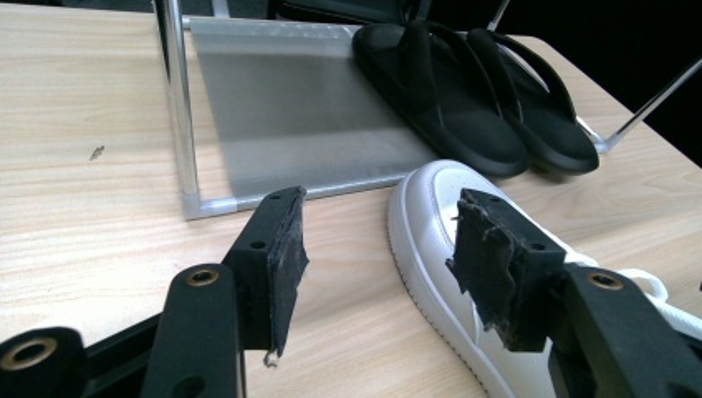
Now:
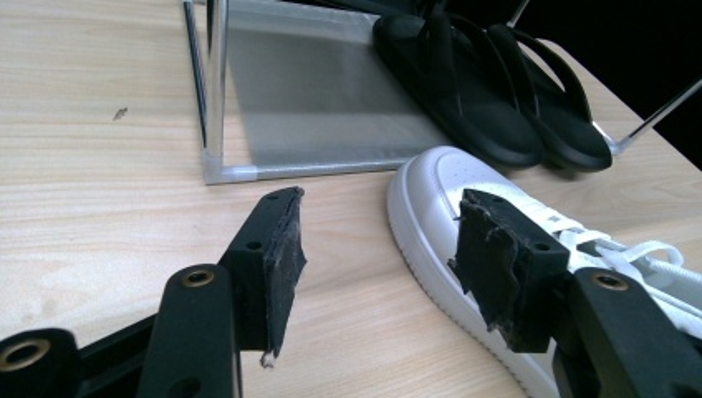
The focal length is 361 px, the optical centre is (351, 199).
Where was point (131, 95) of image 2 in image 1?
[108, 132]
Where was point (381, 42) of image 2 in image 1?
[361, 54]
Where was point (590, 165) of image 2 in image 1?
[576, 168]
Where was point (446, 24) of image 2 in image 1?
[424, 33]
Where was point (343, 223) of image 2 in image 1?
[327, 248]
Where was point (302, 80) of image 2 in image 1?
[281, 101]
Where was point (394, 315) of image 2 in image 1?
[381, 342]
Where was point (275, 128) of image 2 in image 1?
[255, 155]
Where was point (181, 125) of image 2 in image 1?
[159, 159]
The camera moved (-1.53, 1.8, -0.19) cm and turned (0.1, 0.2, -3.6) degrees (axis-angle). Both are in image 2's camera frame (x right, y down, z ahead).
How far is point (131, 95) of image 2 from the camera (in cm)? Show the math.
Match in image 1: (108, 132)
Lens distortion: small
Corrected for the turn = (108, 132) rotated by (-0.1, -0.2, 3.6) degrees = (111, 117)
Disparity in y = 117 − 95 = 22 px
Pixels from centre = 117 − 199 = -82 px
Depth = (focal length × move down − pixels from centre × move ahead) ÷ disparity = (361 × 1.8 − (-82) × (-0.19)) ÷ 22 = (649.8 − 15.58) ÷ 22 = 634.22 ÷ 22 = 28.8 cm
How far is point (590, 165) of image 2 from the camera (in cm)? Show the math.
Match in image 1: (576, 168)
Lens distortion: small
Corrected for the turn = (576, 168) rotated by (-0.1, -0.2, 3.6) degrees = (576, 183)
Disparity in y = 183 − 165 = 18 px
Pixels from centre = 183 − 199 = -16 px
Depth = (focal length × move down − pixels from centre × move ahead) ÷ disparity = (361 × 1.8 − (-16) × (-0.19)) ÷ 18 = (649.8 − 3.04) ÷ 18 = 646.76 ÷ 18 = 35.9 cm
